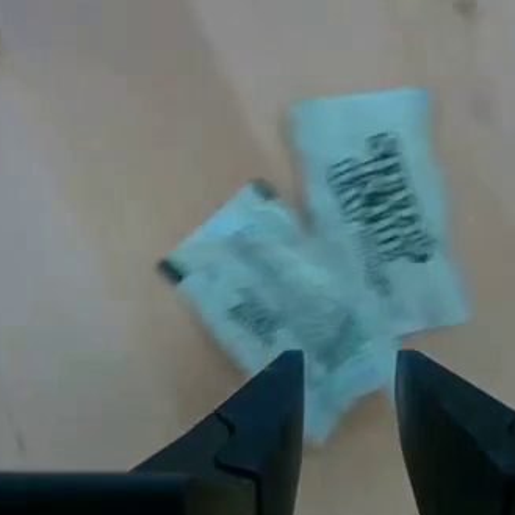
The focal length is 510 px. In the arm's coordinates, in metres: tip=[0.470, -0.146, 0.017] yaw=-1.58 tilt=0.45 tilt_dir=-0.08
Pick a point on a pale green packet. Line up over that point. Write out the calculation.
Pale green packet: at (276, 306)
Spot straight below the gripper: (347, 371)
Offset right in the image ~ -0.017 m
Offset up in the image ~ 0.016 m
Image right, in the arm's axes = (cos(yaw), sin(yaw)) = (cos(-1.58), sin(-1.58)) = (-0.009, -1.000)
Image up, in the arm's axes = (-sin(yaw), cos(yaw)) = (1.000, -0.009)
Move = offset right * image right + offset up * image up = -0.017 * (-0.009, -1.000) + 0.016 * (1.000, -0.009) = (0.016, 0.017) m
Target = tip + move = (0.470, -0.146) + (0.016, 0.017) = (0.486, -0.129) m
Distance to move = sqrt(0.016**2 + 0.017**2) = 0.023 m
Already lined up (within 0.02 m)? 0.023 >= 0.02, so no
